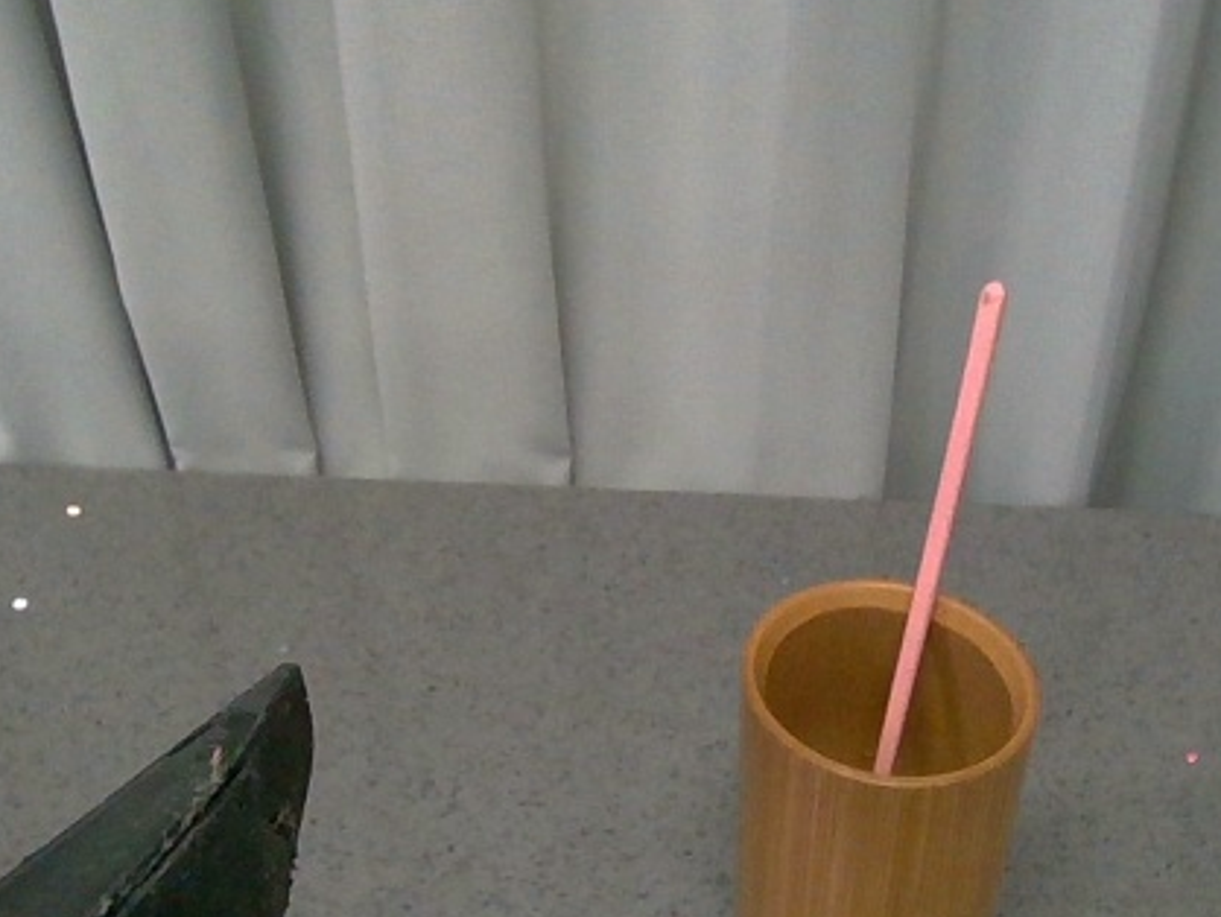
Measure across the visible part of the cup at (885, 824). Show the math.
Actual size ≈ 7.5 cm
Opposite edges: (742, 821), (1011, 828)
Apparent size = sqrt((1011 - 742)^2 + (828 - 821)^2) = 269 px
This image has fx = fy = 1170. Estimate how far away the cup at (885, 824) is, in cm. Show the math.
Depth = focal length * actual size / apparent size = 1170 * 7.5 / 269 = 32.6 cm
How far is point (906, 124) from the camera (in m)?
0.544
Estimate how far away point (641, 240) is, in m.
0.583
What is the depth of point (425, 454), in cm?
63.3
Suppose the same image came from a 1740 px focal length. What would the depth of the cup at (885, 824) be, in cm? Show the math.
Depth = focal length * actual size / apparent size = 1740 * 7.5 / 269 = 48.5 cm
